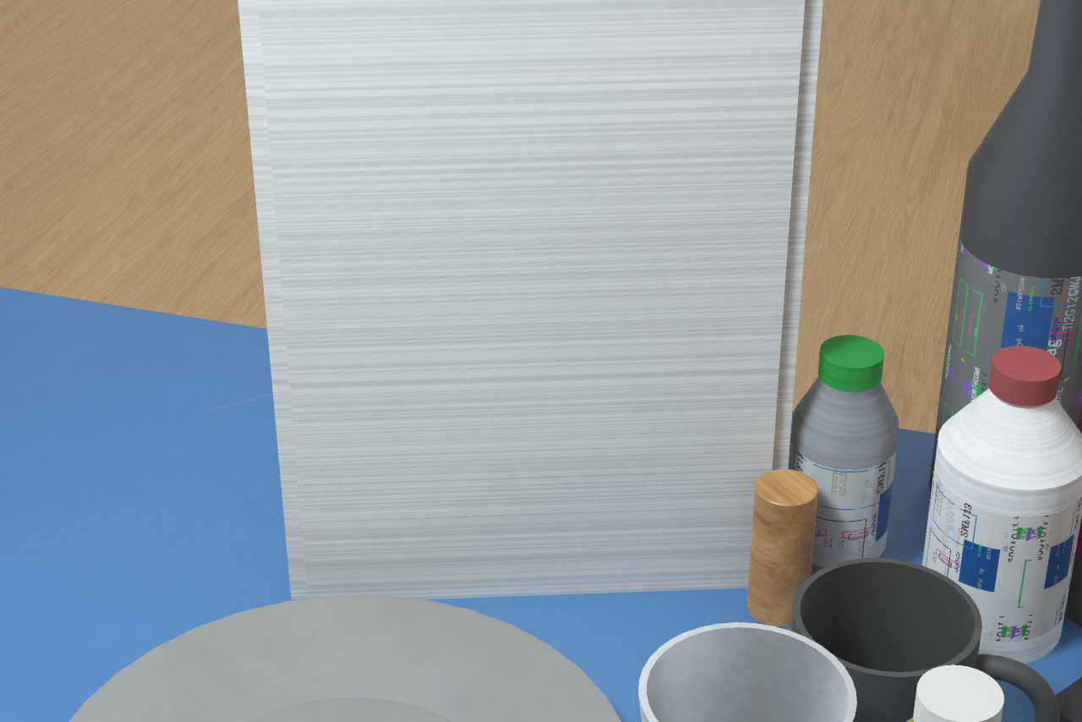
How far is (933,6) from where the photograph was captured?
3238mm

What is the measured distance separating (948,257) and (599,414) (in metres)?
1.68

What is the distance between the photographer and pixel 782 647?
77.7 centimetres

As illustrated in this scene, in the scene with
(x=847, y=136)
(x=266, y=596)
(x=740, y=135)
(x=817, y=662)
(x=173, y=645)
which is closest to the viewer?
(x=817, y=662)

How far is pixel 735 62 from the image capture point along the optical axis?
0.83 metres

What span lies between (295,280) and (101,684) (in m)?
0.21

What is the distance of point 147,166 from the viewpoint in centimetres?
274.8

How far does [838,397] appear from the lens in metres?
0.93

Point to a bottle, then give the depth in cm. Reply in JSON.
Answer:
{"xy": [1010, 504], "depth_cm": 88.1}

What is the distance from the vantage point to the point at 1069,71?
0.91 m

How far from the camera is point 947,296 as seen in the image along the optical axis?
2.44 m

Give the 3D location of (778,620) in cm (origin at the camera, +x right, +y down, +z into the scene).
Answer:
(11.3, 12.4, 95.1)

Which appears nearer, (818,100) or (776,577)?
(776,577)

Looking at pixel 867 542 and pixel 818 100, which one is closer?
pixel 867 542

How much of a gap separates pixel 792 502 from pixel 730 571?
0.07 m

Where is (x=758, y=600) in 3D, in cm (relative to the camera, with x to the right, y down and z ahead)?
(10.4, 11.5, 95.1)

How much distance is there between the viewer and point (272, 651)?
92.0 centimetres

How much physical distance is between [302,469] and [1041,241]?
1.184 feet
